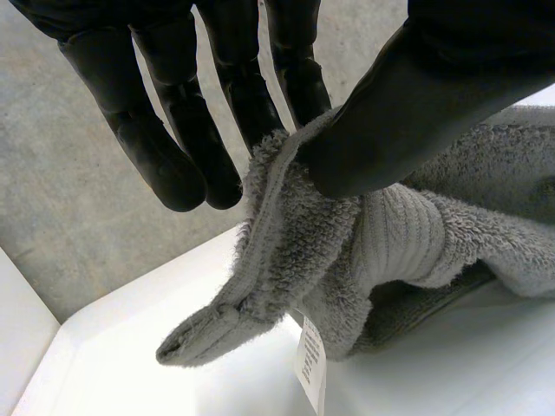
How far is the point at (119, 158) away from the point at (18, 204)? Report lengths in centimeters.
about 17.7 centimeters

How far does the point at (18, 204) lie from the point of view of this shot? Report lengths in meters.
about 0.564 meters

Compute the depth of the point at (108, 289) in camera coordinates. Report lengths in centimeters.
about 63.5 centimeters

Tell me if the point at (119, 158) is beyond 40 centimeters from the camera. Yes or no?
yes

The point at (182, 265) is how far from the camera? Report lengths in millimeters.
about 610 millimeters

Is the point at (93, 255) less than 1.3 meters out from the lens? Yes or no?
yes

